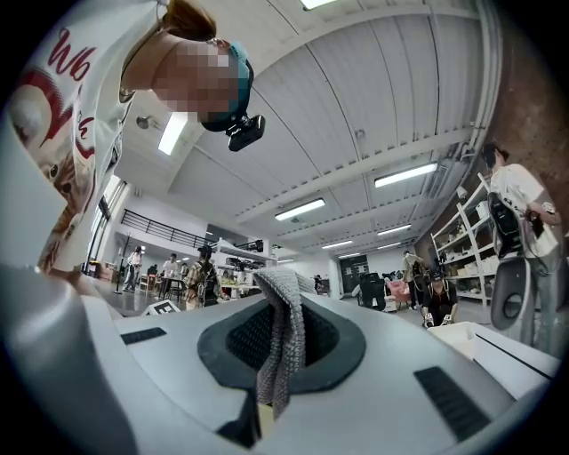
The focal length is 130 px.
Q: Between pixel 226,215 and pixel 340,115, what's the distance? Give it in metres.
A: The distance of pixel 226,215 from pixel 340,115 is about 3.661 m.
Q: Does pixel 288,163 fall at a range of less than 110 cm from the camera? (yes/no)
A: No.
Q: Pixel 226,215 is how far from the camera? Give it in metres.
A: From where the picture was taken, pixel 226,215 is about 3.817 m away.
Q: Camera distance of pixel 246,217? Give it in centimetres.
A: Pixel 246,217 lies at roughly 363.7 cm from the camera.
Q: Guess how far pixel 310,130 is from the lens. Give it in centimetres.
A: The estimated depth of pixel 310,130 from the camera is 165.8 cm.
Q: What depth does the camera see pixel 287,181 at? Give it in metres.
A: The depth of pixel 287,181 is 2.649 m.
